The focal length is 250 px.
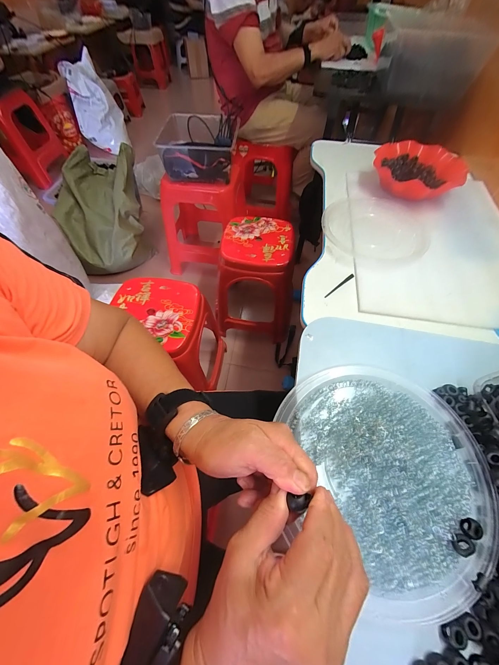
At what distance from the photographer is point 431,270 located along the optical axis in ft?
1.680

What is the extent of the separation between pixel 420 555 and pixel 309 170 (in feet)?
4.591

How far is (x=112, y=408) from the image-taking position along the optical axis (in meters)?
0.206

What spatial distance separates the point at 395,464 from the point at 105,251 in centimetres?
147.4

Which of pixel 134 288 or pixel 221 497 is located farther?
pixel 134 288

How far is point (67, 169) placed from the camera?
4.528ft

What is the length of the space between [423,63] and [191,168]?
824mm

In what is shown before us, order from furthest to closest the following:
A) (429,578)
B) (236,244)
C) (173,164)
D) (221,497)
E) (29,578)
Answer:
(173,164), (236,244), (221,497), (429,578), (29,578)

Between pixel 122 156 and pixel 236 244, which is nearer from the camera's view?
pixel 236 244

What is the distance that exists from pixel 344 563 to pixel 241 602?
6.9 centimetres

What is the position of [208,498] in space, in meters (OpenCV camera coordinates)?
(-0.070, 0.288, 0.440)

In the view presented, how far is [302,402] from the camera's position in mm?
317

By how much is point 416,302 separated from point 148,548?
0.539 m

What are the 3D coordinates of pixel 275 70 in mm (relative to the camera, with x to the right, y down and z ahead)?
(97, -972, 941)

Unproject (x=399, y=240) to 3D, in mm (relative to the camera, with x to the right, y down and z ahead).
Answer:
(326, -201, 552)

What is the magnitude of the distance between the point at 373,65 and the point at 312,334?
1.127 m

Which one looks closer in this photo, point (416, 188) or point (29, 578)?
point (29, 578)

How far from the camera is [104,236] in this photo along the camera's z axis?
127.8cm

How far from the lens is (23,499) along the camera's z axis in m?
0.139

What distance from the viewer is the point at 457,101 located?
0.783 m

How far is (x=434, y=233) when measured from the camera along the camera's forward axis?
54.1cm

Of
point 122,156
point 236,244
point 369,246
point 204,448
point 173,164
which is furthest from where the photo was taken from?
point 122,156

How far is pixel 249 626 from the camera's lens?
0.148 metres
